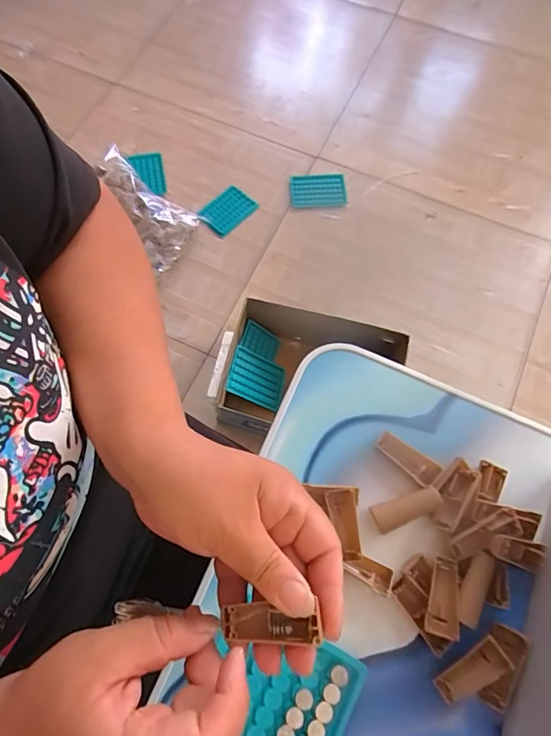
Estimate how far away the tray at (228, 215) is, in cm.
107.2
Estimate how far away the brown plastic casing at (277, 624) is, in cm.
22.4
